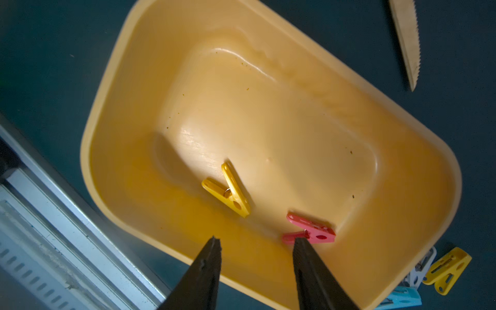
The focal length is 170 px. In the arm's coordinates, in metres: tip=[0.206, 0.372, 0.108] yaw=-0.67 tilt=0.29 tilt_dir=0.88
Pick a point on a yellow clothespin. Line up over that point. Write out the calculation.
Yellow clothespin: pixel (231, 190)
Going straight down, the gripper lands at: (254, 186)
Error right in the image ≈ -0.024 m
Error up in the image ≈ -0.001 m
Image right, in the arm's axes = (cos(yaw), sin(yaw)) = (cos(-0.67), sin(-0.67)) = (0.784, -0.621)
Image up, in the arm's axes = (-sin(yaw), cos(yaw)) = (0.621, 0.784)
Move = error right * image right + error up * image up = -0.024 * (0.784, -0.621) + (-0.001) * (0.621, 0.784) = (-0.019, 0.014) m
Target = tip + move = (0.206, 0.372) + (-0.019, 0.014) = (0.187, 0.386) m
Distance to move = sqrt((-0.019)^2 + 0.014^2) = 0.024 m
Already lined up (within 0.02 m)? 0.024 >= 0.02, so no
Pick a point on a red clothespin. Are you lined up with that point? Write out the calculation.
Red clothespin: pixel (311, 231)
Going straight down, the gripper lands at: (254, 186)
Error right in the image ≈ 0.062 m
Error up in the image ≈ -0.046 m
Image right, in the arm's axes = (cos(yaw), sin(yaw)) = (cos(-0.67), sin(-0.67)) = (0.784, -0.621)
Image up, in the arm's axes = (-sin(yaw), cos(yaw)) = (0.621, 0.784)
Move = error right * image right + error up * image up = 0.062 * (0.784, -0.621) + (-0.046) * (0.621, 0.784) = (0.020, -0.075) m
Target = tip + move = (0.206, 0.372) + (0.020, -0.075) = (0.226, 0.297) m
Distance to move = sqrt(0.020^2 + (-0.075)^2) = 0.078 m
Lined up (within 0.02 m)? 0.078 >= 0.02, so no
